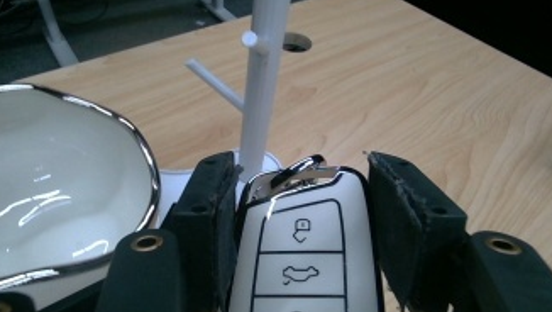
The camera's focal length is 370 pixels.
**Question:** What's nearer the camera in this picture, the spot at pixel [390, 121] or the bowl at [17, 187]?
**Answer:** The bowl at [17, 187].

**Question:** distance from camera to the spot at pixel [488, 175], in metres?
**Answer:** Roughly 0.357 metres.

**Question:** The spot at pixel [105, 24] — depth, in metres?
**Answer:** Roughly 1.646 metres.

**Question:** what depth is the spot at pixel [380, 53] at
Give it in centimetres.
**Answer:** Roughly 48.8 centimetres.

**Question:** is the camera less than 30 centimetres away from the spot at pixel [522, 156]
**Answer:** No.

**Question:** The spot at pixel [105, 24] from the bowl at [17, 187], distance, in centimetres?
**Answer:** Roughly 165.9 centimetres.

